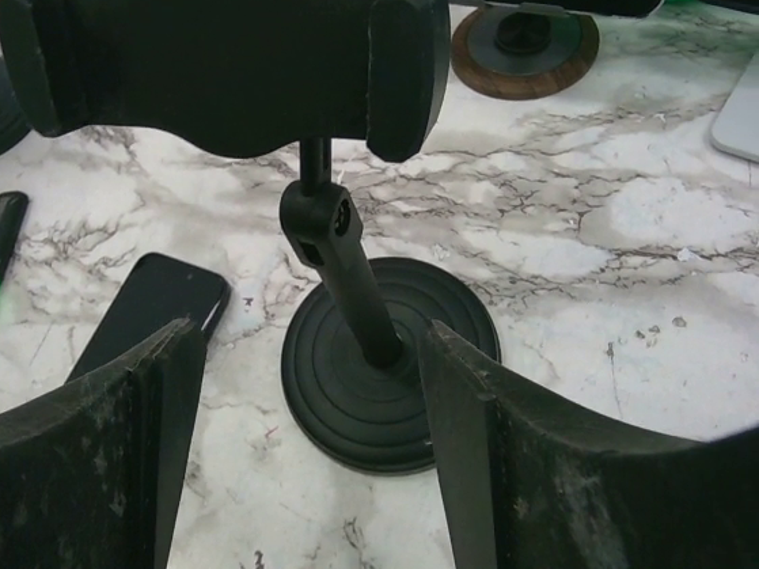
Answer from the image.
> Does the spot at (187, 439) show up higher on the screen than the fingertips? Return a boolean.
false
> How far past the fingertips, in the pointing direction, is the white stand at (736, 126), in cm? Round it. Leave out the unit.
16
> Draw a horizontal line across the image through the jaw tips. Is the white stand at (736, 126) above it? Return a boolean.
true
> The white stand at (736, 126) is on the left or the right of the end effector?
right
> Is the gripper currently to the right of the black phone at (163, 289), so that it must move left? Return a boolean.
true
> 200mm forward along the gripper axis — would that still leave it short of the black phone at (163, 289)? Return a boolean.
false
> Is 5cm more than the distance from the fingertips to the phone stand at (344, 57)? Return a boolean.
false
